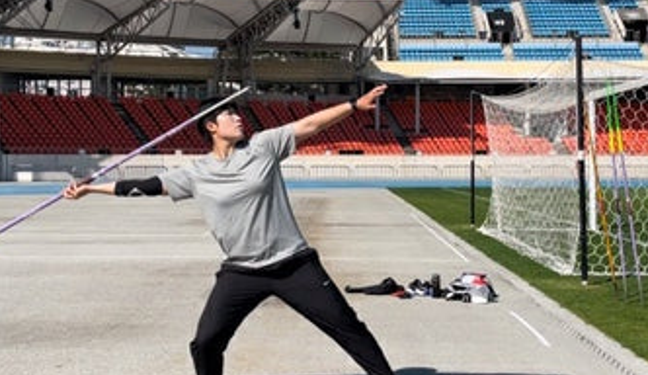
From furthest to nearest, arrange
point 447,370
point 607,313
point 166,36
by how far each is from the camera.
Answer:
point 166,36, point 607,313, point 447,370

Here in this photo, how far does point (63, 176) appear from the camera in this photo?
4615cm

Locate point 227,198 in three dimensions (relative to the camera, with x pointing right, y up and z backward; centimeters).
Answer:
(-59, -6, -516)

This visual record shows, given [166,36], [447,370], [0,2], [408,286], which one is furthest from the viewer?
[166,36]

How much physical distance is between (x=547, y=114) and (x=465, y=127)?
113 ft

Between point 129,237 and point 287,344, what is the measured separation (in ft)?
36.2

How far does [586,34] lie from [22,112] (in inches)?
1575

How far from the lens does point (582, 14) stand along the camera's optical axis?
63.7m

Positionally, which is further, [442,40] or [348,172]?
[442,40]

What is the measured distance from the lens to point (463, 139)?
5570 cm

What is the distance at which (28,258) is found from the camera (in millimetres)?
14317

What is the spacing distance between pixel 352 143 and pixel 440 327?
150 ft

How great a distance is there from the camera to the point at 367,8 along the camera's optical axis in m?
53.1

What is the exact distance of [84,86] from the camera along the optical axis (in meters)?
62.9

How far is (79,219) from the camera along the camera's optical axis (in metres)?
23.1

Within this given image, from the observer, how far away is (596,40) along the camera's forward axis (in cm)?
6099

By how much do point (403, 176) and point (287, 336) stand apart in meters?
40.5

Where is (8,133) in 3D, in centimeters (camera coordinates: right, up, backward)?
(-1826, 311, -4847)

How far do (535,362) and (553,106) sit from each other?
42.2ft

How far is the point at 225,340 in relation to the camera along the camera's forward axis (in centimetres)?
532

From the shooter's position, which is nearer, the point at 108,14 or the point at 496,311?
the point at 496,311

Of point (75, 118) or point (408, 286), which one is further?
point (75, 118)

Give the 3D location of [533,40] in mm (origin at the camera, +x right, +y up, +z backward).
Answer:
(15446, 10857, -61549)
